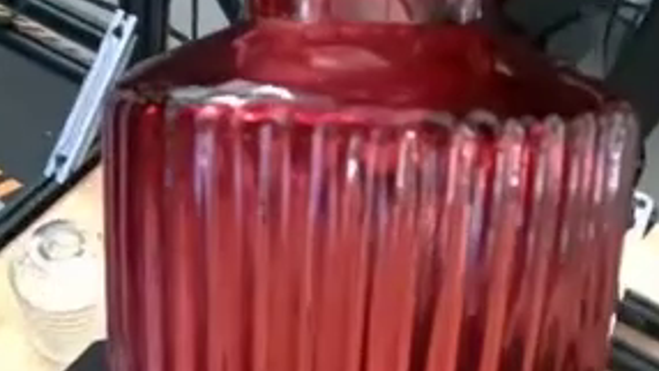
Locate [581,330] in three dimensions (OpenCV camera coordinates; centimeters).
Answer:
(2.4, 1.4, 7.3)

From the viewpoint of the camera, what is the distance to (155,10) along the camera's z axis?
58.9cm

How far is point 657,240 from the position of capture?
2.455 ft

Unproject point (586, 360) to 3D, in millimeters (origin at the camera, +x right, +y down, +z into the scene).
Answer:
(25, 17, 75)

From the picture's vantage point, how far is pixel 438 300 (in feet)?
0.216

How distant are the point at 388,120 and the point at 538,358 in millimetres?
27

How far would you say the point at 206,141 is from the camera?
0.212 feet

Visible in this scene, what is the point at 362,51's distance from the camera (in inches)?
2.82

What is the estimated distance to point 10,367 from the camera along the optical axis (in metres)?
0.507

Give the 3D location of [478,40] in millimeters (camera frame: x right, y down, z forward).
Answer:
(14, -13, 74)

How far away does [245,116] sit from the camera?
64mm

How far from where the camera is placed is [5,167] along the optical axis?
6.001ft

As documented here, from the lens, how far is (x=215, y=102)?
6.5cm

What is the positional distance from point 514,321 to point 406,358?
10mm

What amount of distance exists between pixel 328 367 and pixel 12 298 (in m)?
0.544

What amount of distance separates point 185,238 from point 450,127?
0.082 feet

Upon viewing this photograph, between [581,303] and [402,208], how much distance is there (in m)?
0.022
